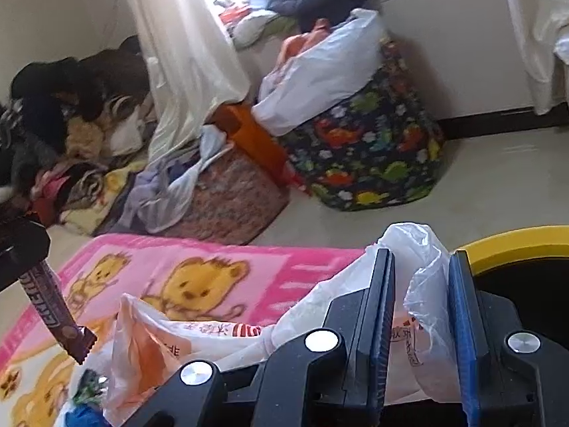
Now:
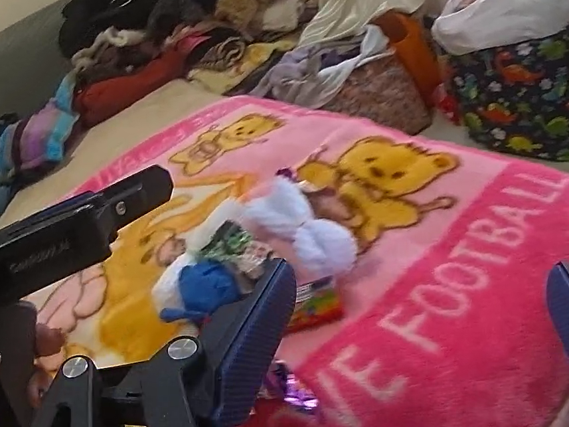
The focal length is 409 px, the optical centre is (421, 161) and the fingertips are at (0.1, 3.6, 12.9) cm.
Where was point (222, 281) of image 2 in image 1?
[92, 418]
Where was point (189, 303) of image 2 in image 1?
out of view
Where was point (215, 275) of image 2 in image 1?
[86, 415]
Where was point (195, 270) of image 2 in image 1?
[73, 414]
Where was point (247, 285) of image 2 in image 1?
[112, 416]
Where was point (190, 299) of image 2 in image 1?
out of view
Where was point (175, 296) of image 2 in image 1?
out of view
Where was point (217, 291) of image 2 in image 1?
out of view
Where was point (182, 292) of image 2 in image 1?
out of view
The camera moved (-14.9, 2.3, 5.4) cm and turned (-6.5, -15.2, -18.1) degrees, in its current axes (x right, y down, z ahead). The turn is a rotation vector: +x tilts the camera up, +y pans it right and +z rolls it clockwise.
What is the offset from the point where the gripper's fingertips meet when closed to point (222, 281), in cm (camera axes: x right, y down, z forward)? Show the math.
Match in image 1: (92, 418)
Lens distortion: too large to triangulate
Depth ≈ 29.8 cm
Right of the camera ≈ -16.4 cm
Down from the camera ≈ 9.9 cm
From the fingertips = (right, down, depth) - fingertips = (-16.4, 9.9, 29.8) - (0.1, 3.6, 12.9) = (-16.5, 6.3, 16.9) cm
Would closing now pinch that exact spot? no
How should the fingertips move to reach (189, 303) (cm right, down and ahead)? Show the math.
Match in image 1: out of view, so can't triangulate
Depth ≈ 27.9 cm
Right of the camera ≈ -18.9 cm
Down from the camera ≈ 11.5 cm
From the fingertips = (right, down, depth) - fingertips = (-18.9, 11.5, 27.9) - (0.1, 3.6, 12.9) = (-19.0, 7.9, 15.0) cm
Would closing now pinch that exact spot? no
